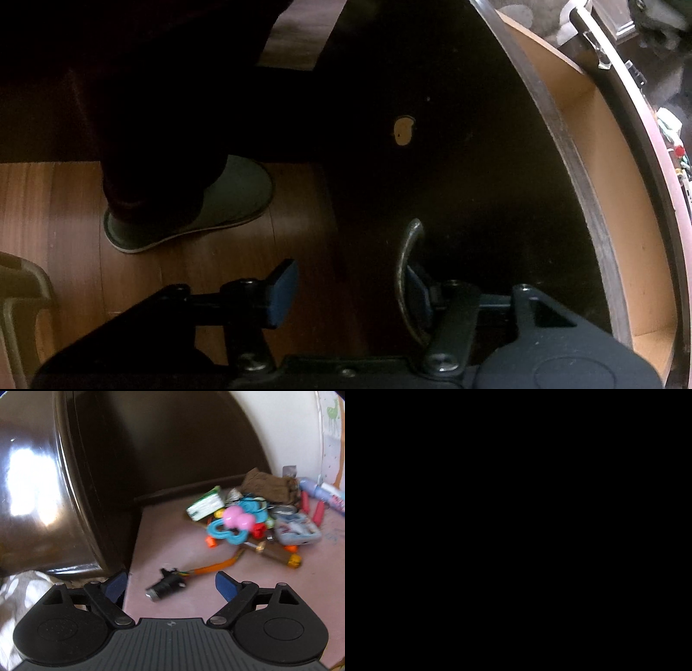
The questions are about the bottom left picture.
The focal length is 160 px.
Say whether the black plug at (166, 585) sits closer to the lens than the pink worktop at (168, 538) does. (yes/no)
Yes
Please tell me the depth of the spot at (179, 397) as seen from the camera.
Looks like 21.5 centimeters.
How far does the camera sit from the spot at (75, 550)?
I'd estimate 19.8 centimeters.
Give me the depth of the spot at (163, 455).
Depth: 29.8 centimeters.
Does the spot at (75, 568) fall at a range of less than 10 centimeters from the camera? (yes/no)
No
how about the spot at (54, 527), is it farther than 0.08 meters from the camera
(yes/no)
Yes
